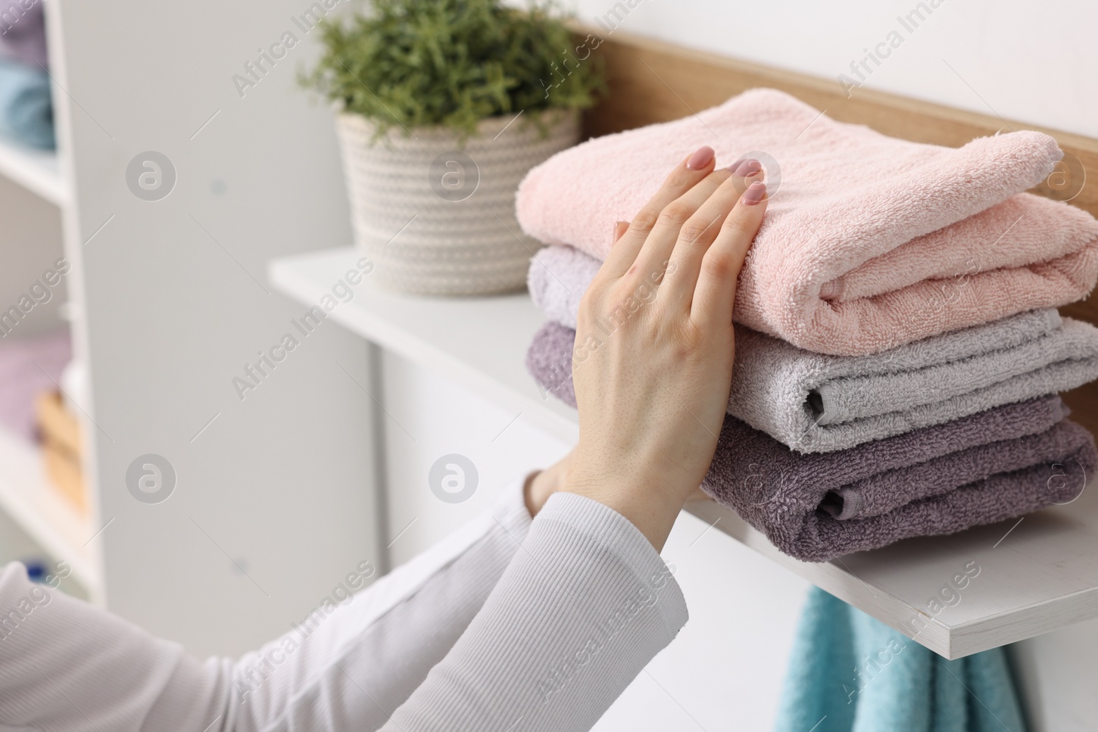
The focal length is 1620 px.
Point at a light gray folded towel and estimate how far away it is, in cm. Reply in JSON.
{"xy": [869, 382], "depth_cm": 78.3}
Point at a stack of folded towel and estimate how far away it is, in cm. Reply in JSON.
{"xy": [862, 318], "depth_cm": 77.9}
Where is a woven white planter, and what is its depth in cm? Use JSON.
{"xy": [446, 200], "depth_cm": 118.2}
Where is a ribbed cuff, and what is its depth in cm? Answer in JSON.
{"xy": [619, 548], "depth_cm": 82.3}
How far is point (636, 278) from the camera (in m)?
0.829
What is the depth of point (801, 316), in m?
0.759
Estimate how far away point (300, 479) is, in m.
1.594
